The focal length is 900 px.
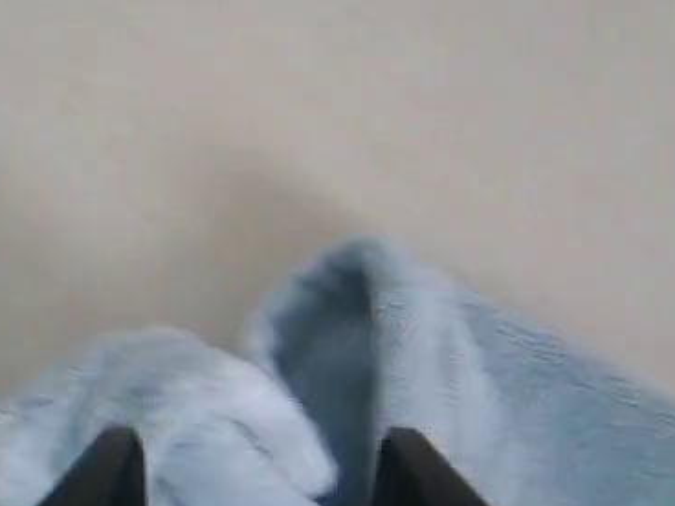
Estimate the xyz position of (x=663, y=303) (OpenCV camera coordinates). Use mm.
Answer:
(108, 17, 311)

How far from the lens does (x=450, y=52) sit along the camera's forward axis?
350 mm

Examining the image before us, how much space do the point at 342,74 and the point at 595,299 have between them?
12.4 cm

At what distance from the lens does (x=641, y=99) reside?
1.123 ft

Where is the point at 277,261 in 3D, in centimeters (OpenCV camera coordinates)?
(-2.1, 0.3, 31.4)

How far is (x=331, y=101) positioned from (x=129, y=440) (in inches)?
9.69

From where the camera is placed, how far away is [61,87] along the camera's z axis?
341 millimetres

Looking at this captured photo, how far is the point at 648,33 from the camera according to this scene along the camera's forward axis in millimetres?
354

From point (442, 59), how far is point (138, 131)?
11.9cm

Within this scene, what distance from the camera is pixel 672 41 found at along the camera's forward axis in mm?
353

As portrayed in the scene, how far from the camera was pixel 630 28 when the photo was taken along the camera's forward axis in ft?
1.164

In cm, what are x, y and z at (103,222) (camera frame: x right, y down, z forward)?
(-8.4, -1.1, 31.8)

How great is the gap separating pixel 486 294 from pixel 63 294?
14.5 centimetres

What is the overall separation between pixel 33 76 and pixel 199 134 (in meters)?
0.071

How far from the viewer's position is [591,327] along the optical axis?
307 millimetres

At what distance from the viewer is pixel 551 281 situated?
0.313 m

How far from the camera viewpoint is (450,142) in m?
0.334

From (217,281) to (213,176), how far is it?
41mm
